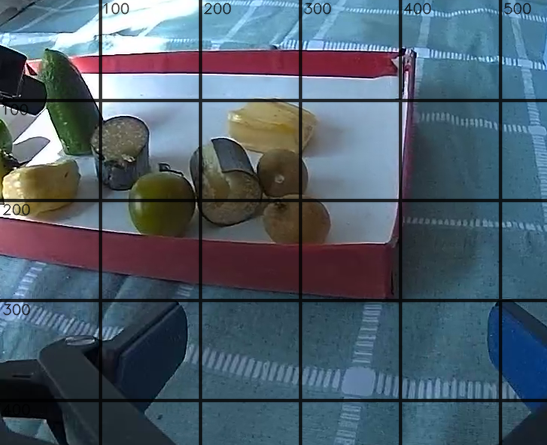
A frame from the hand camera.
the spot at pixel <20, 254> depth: 12 inches
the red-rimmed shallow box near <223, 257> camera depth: 10 inches
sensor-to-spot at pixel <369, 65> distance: 15 inches
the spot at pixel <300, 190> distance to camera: 12 inches
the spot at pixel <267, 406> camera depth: 9 inches
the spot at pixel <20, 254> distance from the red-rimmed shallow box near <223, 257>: 5 inches
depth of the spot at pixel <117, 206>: 13 inches
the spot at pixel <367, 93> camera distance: 15 inches
